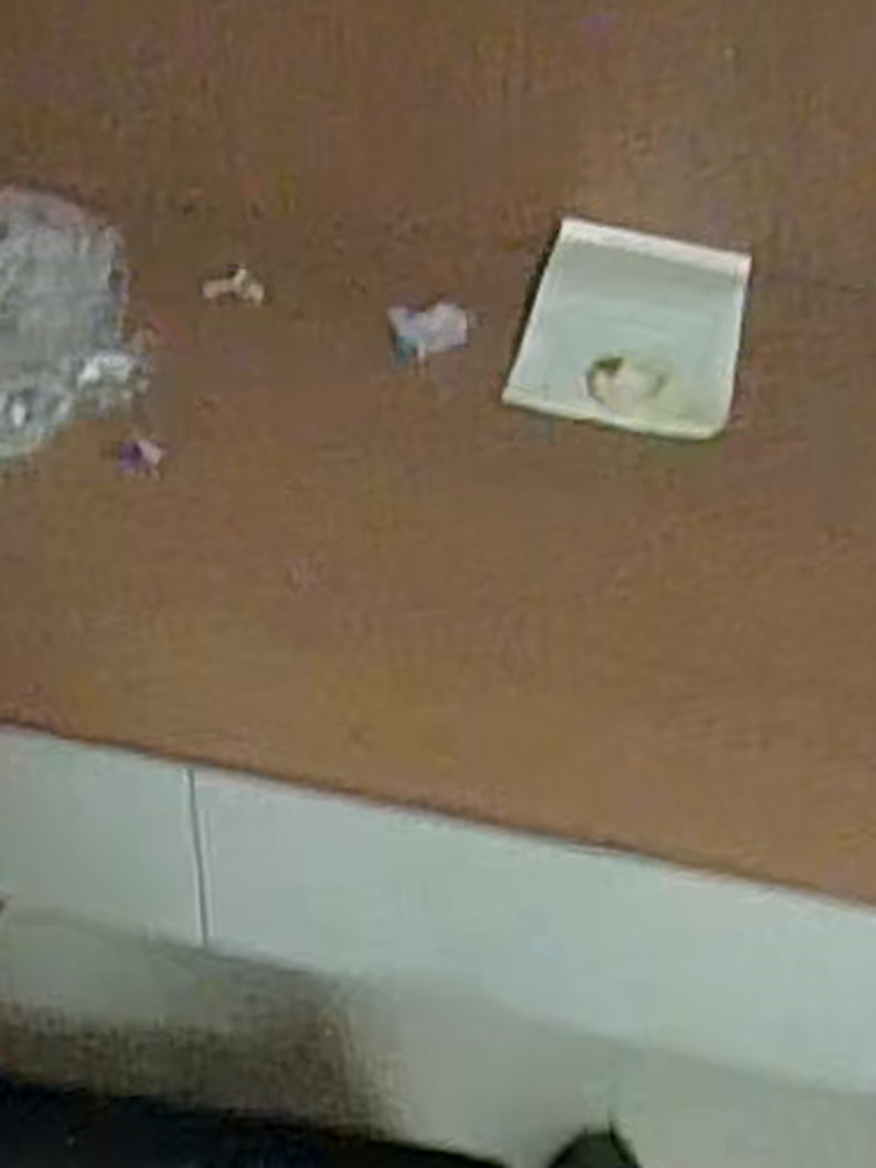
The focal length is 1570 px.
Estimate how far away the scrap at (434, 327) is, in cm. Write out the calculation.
Edge pixels: (387, 321), (472, 321)
Actual size ≈ 5.5 cm
Size in pixels = 472 - 387 = 85 px
Depth = focal length * actual size / size in pixels = 1570 * 5.5 / 85 = 101.6 cm
